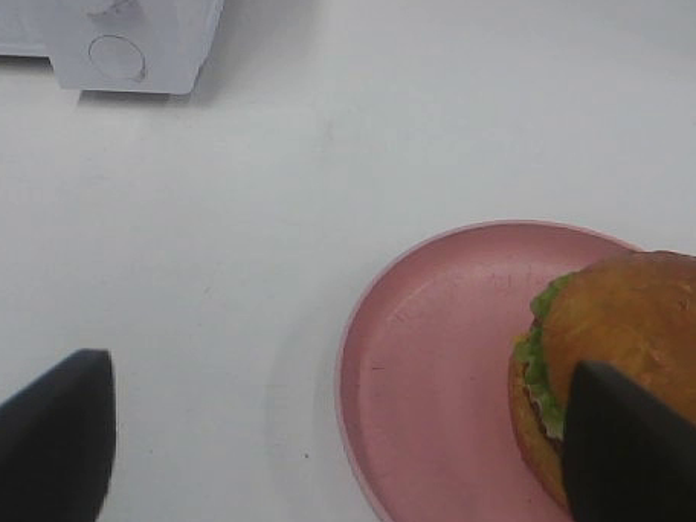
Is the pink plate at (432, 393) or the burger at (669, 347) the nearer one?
The burger
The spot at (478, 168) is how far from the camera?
About 49.4 cm
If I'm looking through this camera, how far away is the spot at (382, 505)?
About 34.1 cm
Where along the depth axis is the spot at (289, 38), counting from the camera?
About 58.4 cm
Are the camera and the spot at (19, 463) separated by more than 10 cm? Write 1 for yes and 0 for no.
0
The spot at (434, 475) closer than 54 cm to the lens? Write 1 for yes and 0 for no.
1
